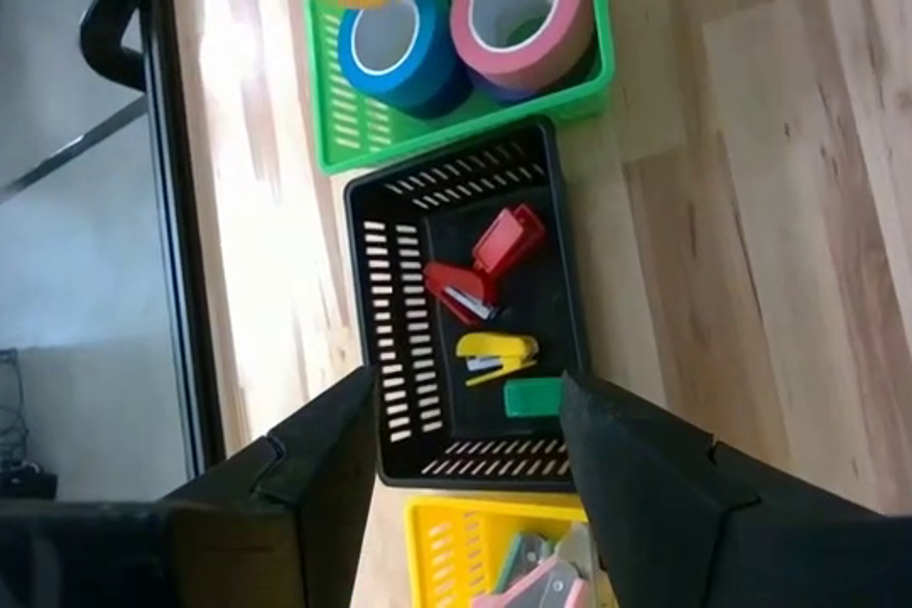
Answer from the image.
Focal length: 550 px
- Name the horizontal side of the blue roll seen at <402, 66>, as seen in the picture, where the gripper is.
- right
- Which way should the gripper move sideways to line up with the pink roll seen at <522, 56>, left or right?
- right
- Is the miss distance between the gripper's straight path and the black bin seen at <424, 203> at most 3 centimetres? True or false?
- true
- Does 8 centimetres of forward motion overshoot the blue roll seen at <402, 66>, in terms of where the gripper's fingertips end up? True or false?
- false
